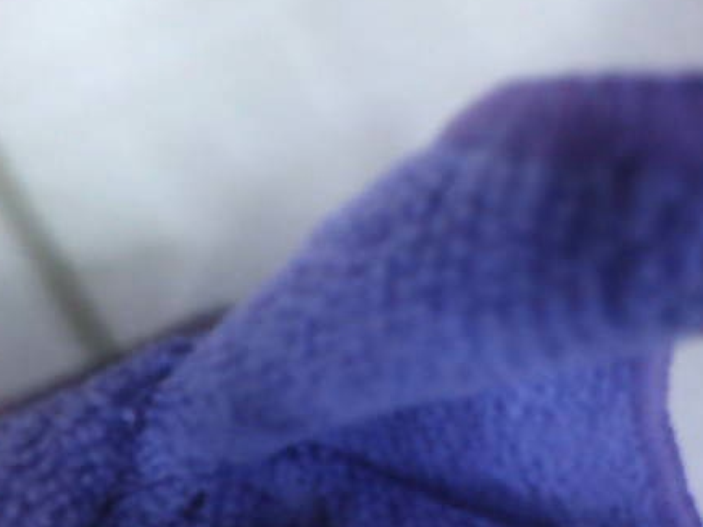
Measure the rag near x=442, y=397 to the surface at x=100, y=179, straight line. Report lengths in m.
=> approximately 0.051 meters
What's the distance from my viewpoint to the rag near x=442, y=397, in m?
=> approximately 0.094 meters
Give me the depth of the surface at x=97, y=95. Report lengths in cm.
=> approximately 8.6 centimeters
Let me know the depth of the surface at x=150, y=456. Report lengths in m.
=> approximately 0.088 meters
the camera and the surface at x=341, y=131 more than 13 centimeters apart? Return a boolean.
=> false
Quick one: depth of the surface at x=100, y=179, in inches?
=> approximately 3.5 inches
